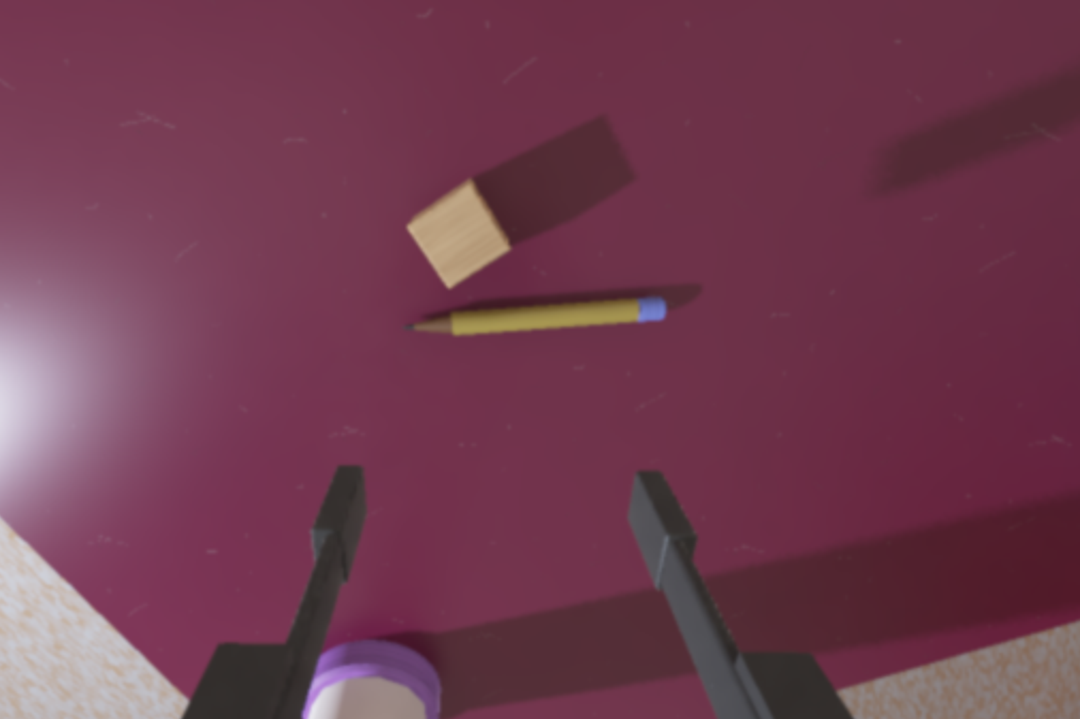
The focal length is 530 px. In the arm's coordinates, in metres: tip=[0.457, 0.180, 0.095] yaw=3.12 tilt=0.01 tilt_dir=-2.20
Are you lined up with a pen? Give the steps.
Pen: pixel (545, 316)
Spot straight below the gripper: (488, 361)
Offset right in the picture: about 0.025 m
Offset up in the picture: about 0.028 m
Picture right, in the arm's axes = (cos(yaw), sin(yaw)) = (cos(3.12), sin(3.12)) = (-1.000, 0.022)
Picture up, in the arm's axes = (-sin(yaw), cos(yaw)) = (-0.022, -1.000)
Move = offset right * picture right + offset up * picture up = 0.025 * (-1.000, 0.022) + 0.028 * (-0.022, -1.000) = (-0.026, -0.027) m
Target = tip + move = (0.457, 0.180) + (-0.026, -0.027) = (0.431, 0.153) m
Distance to move = sqrt((-0.026)^2 + (-0.027)^2) = 0.037 m
Lined up (within 0.02 m)? 0.037 >= 0.02, so no
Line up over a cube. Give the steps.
Cube: pixel (459, 233)
Spot straight below the gripper: (488, 361)
Offset right in the picture: about -0.015 m
Offset up in the picture: about 0.069 m
Picture right, in the arm's axes = (cos(yaw), sin(yaw)) = (cos(3.12), sin(3.12)) = (-1.000, 0.022)
Picture up, in the arm's axes = (-sin(yaw), cos(yaw)) = (-0.022, -1.000)
Move = offset right * picture right + offset up * picture up = -0.015 * (-1.000, 0.022) + 0.069 * (-0.022, -1.000) = (0.013, -0.069) m
Target = tip + move = (0.457, 0.180) + (0.013, -0.069) = (0.470, 0.111) m
Distance to move = sqrt(0.013^2 + (-0.069)^2) = 0.070 m
Already lined up (within 0.02 m)? 0.070 >= 0.02, so no
